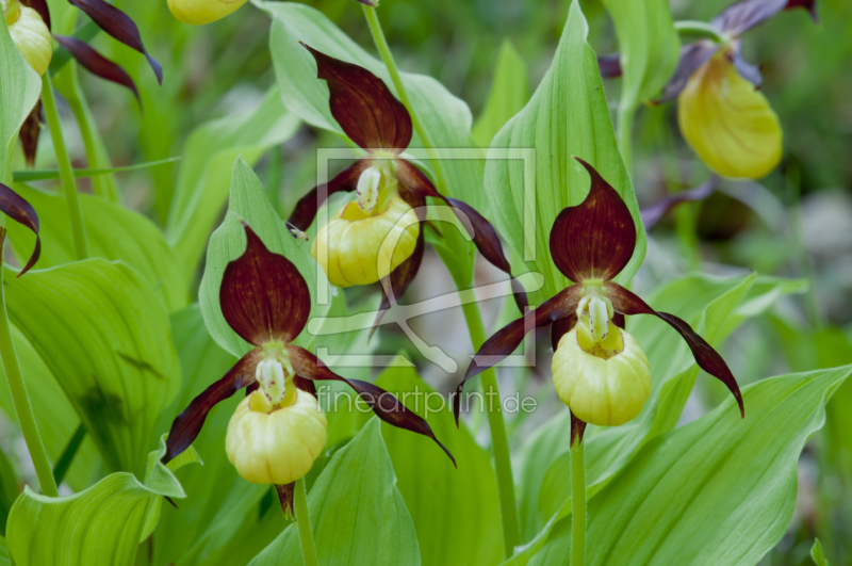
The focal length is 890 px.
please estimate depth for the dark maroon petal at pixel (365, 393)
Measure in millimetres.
Around 222 millimetres
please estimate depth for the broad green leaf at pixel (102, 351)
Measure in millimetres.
Around 274 millimetres
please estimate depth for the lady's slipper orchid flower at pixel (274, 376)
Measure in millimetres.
Around 216 millimetres
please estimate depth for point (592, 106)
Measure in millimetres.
Around 225 millimetres
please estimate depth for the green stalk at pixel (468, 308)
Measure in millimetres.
Around 270 millimetres
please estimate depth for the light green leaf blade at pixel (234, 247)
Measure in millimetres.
Around 224 millimetres
